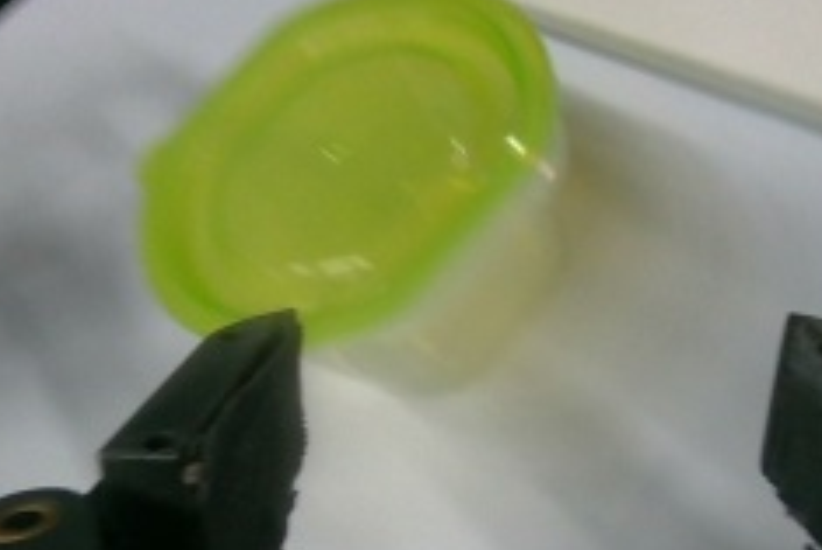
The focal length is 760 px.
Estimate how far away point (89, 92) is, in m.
0.36
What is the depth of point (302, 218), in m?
0.17
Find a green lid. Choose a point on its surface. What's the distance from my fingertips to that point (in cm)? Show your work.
Where the fingertips would meet: at (520, 376), depth ≈ 11.2 cm
Green lid: at (341, 166), depth ≈ 17.9 cm
Forward = object depth - fingertip depth = 17.9 - 11.2 = 6.7 cm
Right of the fingertips ≈ -3.7 cm
Down from the fingertips ≈ -4.5 cm
Total distance = √(forward² + right² + down²) = √(6.7² + (-3.7)² + (-4.5)²) = 8.9 cm
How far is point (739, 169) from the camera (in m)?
0.20
